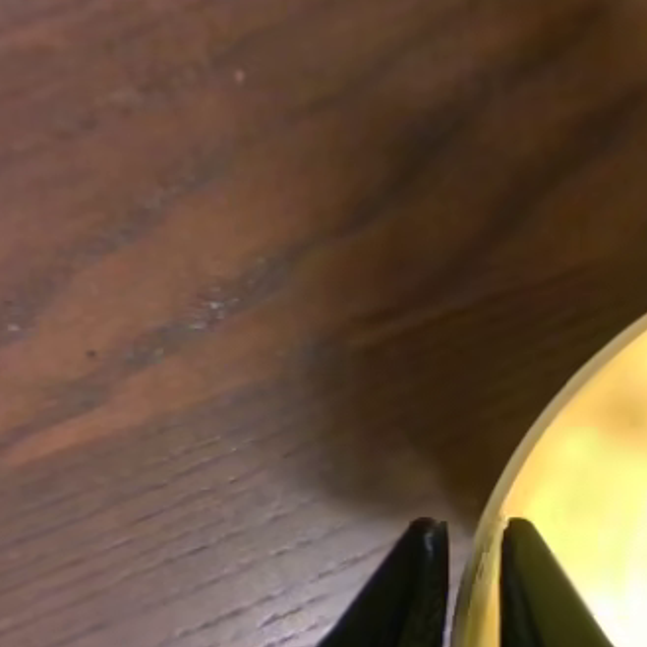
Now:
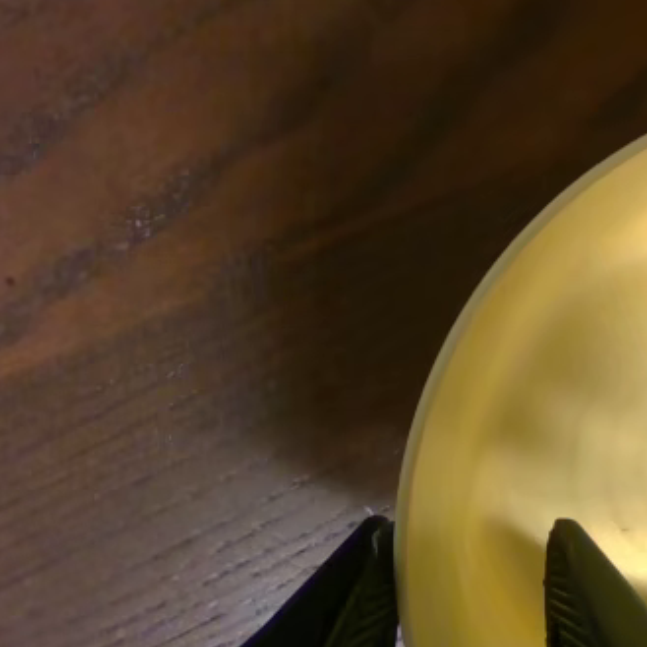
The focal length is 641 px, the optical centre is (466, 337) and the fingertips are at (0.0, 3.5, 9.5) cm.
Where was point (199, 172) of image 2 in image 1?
[275, 260]
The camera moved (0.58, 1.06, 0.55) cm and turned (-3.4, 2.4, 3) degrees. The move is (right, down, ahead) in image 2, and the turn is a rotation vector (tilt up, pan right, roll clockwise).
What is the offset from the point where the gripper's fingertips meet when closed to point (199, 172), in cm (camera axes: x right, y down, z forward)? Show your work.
In image 1: (275, 260)
Lens distortion: small
With the camera's turn undone = (275, 260) rotated by (3.4, -2.4, -3) degrees = (239, 231)
Shift in y = 231 - 172 = 59 px
Pixels from centre = 231 - 337 = -106 px
Depth = (focal length × move down - pixels from centre × move ahead) / shift = (641 × 1.06 - (-106) × 0.55) / 59 = (679.46 - (-58.3)) / 59 = 737.76 / 59 = 12.5 cm
Right of the camera = (x - centre x) × depth / focal length = (199 - 466) × 12.5 / 641 = -5.2 cm
Down from the camera = (y - centre y) × depth / focal length = (172 - 337) × 12.5 / 641 = -3.2 cm
Offset = (right, down, depth) - fingertips = (-5.2, -3.2, 12.5) - (0.0, 3.5, 9.5) = (-5.2, -6.7, 3.0) cm
Between the fingers? no
